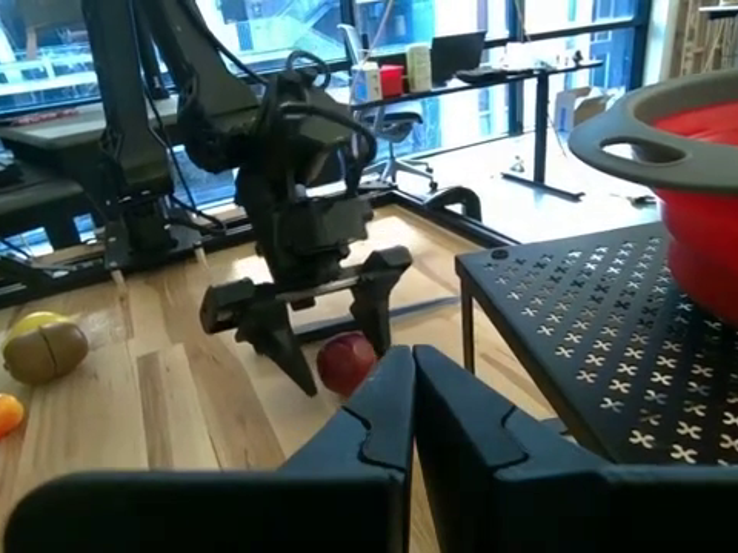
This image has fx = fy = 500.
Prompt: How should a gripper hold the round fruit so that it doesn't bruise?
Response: Gently, with light even pressure

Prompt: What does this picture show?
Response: Black robot arms work over a wooden tabletop with some fruit, a black perforated stand and a red container, in a bright room with large windows.

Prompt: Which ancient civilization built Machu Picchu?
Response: Machu Picchu was built by the Inca.

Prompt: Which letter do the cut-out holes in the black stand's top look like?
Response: X

Prompt: Tell me the distance between the camera and the fruit at (348, 361).
Response: That's 377 millimetres.

Prompt: Quick sanity check: the point at (671, 268) more than 500 millimetres out from the camera?
Response: No.

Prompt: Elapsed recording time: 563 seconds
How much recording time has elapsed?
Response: 563 seconds

